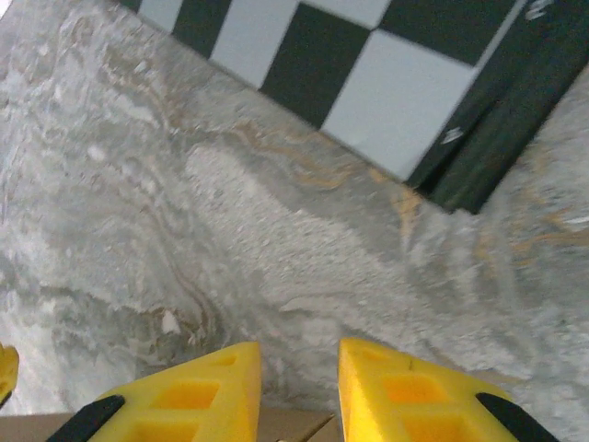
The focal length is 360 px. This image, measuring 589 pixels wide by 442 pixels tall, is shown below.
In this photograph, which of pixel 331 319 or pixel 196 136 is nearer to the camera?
pixel 331 319

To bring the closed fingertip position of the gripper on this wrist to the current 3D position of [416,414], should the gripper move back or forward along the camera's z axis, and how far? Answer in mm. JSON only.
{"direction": "back", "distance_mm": 35}

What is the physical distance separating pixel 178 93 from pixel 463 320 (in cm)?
23.3

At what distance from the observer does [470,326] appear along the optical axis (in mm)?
147

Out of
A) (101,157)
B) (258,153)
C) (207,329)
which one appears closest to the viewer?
(258,153)

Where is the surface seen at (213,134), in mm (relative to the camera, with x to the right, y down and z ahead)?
(-54, -57, 238)

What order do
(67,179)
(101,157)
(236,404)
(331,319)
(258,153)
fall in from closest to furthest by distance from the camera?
(236,404)
(331,319)
(258,153)
(101,157)
(67,179)

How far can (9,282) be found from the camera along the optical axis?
47.9 centimetres

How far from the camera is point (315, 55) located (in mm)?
143

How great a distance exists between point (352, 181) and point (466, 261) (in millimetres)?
63

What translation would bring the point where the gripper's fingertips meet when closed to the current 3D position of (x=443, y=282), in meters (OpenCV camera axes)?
(0.062, -0.009, 0.060)

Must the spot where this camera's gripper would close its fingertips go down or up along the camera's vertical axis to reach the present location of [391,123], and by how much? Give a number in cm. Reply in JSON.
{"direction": "up", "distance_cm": 6.9}

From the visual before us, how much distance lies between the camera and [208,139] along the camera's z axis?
0.790ft

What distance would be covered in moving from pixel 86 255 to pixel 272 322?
0.772 ft

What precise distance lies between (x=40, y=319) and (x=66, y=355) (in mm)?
73

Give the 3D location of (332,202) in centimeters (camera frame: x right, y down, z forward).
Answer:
(1.9, -1.0, 18.5)

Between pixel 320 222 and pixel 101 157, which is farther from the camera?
pixel 101 157

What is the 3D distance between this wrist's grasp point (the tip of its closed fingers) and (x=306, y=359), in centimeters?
11.0

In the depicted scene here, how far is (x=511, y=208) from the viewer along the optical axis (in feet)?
0.454

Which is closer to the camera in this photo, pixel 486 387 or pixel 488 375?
pixel 486 387

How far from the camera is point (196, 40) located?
0.609ft

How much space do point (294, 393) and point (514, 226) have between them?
143 millimetres

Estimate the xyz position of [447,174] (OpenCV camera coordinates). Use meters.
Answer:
(0.048, -0.015, 0.114)

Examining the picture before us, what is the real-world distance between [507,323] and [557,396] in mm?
29

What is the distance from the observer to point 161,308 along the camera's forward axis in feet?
0.901

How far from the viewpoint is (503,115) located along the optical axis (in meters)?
0.104

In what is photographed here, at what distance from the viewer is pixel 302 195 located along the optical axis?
19.6 cm
